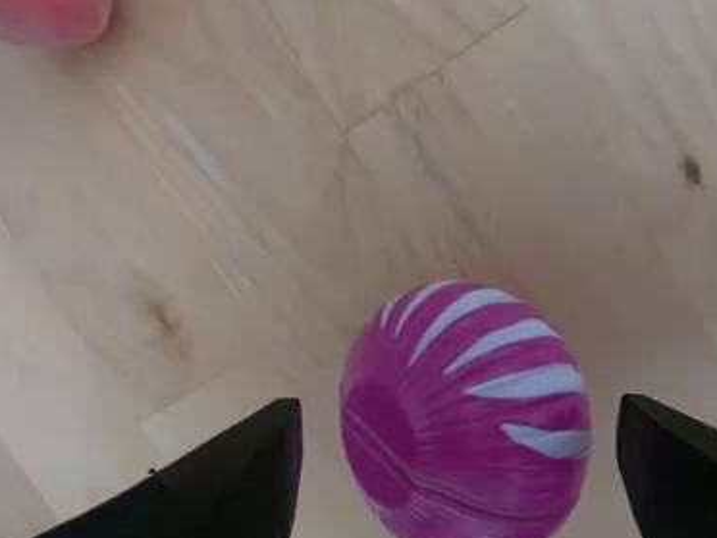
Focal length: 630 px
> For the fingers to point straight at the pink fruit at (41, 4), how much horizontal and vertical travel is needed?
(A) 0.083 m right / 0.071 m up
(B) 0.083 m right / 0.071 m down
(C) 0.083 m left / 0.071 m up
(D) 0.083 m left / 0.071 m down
(C)
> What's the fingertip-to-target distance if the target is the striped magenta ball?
0.007 m
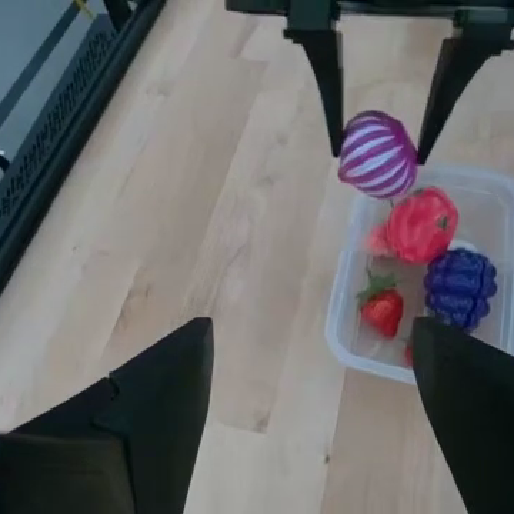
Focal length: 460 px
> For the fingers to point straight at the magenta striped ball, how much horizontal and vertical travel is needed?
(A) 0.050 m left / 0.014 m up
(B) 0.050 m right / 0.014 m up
(B)
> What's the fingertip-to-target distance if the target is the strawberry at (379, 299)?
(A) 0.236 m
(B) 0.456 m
(A)
